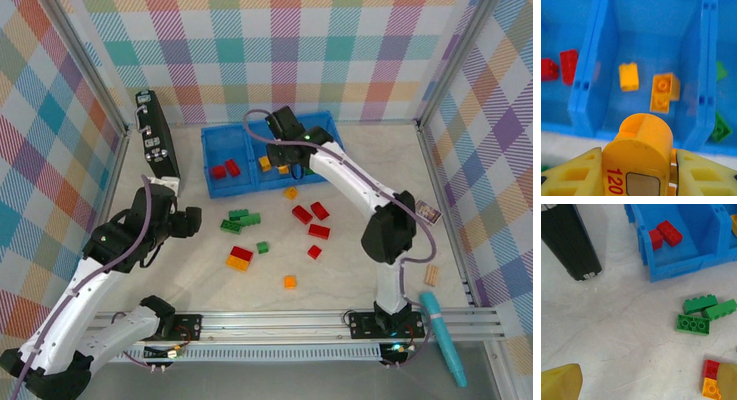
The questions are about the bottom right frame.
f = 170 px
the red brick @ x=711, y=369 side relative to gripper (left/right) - right
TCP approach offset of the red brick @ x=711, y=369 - 157 mm
